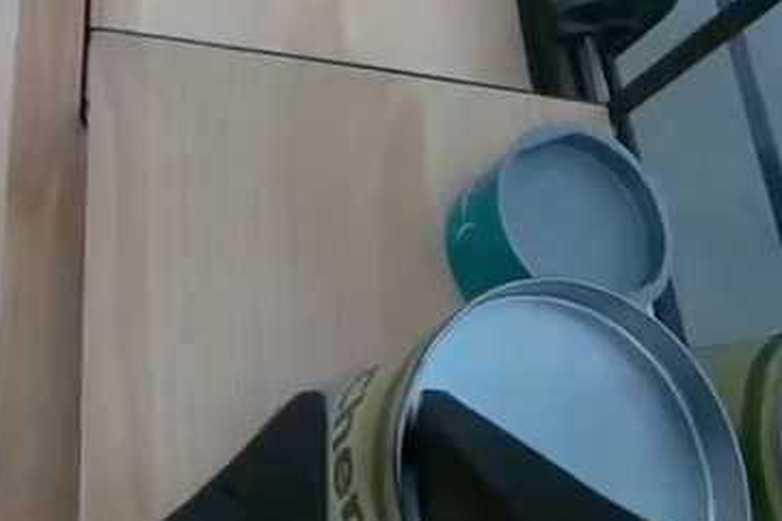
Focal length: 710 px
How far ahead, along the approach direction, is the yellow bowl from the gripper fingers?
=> Yellow bowl not found.
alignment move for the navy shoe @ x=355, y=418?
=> No navy shoe in view.
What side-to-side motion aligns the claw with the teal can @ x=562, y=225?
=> Right 68 mm.
